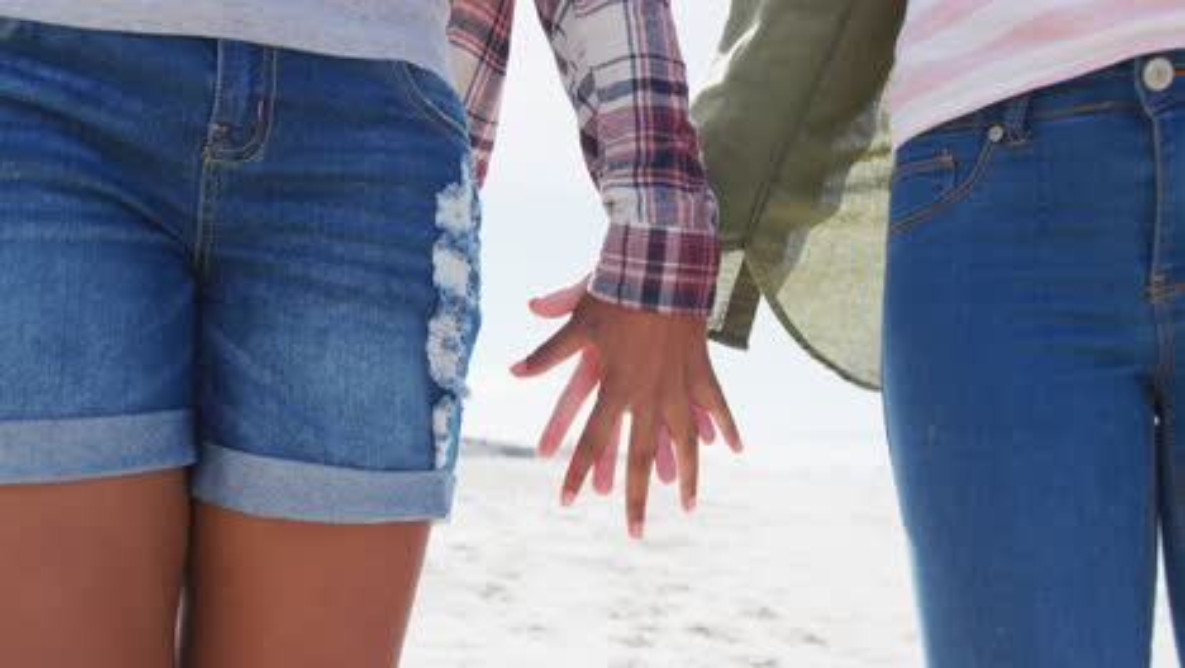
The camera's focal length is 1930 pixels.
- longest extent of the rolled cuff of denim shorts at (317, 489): 0.18 metres
